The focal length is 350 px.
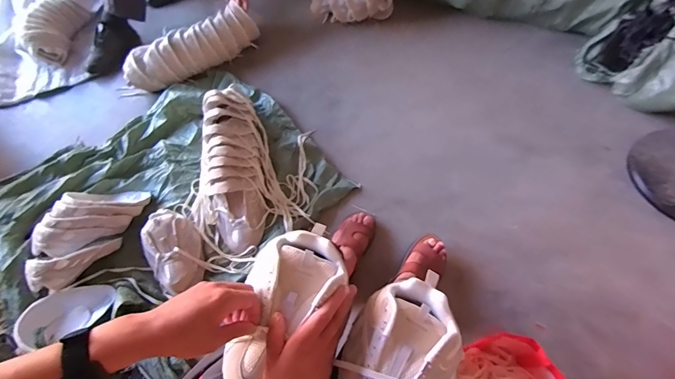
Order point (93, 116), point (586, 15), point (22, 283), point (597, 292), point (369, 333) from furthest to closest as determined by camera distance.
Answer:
point (586, 15) → point (93, 116) → point (597, 292) → point (22, 283) → point (369, 333)

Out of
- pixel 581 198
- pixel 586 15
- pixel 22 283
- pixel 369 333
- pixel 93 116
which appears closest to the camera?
pixel 369 333

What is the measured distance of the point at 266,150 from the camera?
1160mm

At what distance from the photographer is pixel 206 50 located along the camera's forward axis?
4.220 feet

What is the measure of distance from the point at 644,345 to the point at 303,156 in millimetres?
1066

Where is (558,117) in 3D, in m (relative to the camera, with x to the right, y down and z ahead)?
(0.835, -0.272, 1.339)

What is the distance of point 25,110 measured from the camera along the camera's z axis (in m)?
1.23

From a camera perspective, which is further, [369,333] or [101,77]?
[101,77]

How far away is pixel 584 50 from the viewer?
1400 mm

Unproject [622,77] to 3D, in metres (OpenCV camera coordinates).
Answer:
(0.998, -0.392, 1.253)

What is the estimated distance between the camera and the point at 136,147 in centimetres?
112.8

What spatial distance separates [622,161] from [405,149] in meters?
0.72

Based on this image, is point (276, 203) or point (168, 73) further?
point (168, 73)

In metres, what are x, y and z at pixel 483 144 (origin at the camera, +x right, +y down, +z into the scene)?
(0.480, -0.148, 1.164)

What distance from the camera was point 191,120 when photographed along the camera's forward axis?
1218mm

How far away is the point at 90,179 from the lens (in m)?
1.03

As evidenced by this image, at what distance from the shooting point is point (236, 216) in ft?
3.28

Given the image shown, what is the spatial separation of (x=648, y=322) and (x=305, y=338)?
99.5 centimetres

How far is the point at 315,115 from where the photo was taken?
1.31 m

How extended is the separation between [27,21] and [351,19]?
47.26 inches

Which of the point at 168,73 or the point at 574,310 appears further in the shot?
the point at 168,73

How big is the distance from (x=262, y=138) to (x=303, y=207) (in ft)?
0.95

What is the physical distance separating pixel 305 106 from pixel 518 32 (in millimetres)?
988
